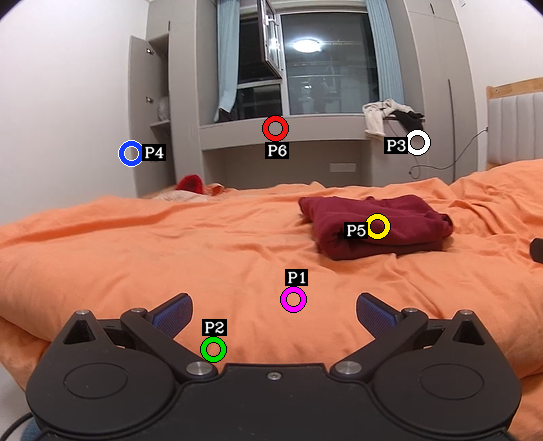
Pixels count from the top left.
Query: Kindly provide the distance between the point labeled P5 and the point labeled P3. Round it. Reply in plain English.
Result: Just about 6 feet.
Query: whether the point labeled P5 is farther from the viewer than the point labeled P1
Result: Yes.
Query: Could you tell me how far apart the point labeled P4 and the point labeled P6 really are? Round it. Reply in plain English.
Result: Roughly 4 feet.
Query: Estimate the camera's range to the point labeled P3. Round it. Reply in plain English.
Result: 5 feet.
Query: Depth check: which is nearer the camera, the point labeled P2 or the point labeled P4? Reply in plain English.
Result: The point labeled P2 is closer to the camera.
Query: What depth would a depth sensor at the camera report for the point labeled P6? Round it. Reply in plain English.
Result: Approximately 6 feet.
